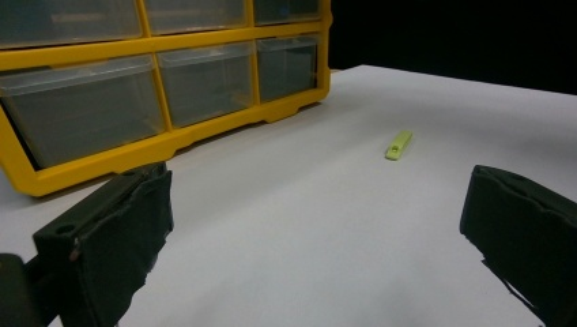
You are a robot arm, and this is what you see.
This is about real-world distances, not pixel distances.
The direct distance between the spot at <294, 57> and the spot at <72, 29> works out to 25 cm.
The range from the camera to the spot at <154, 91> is 30 cm.
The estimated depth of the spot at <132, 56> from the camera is 27 cm.
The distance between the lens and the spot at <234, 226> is 22 cm.
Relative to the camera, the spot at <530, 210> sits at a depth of 7 cm.
